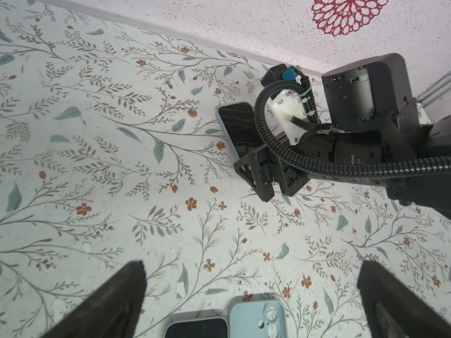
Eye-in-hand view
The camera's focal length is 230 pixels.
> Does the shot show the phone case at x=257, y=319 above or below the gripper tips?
below
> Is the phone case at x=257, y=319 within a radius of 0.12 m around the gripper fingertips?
nope
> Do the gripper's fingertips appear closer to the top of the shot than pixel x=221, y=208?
nope
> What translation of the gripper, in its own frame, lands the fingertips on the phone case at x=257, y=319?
0.008 m to the right / 0.232 m down / 0.106 m forward
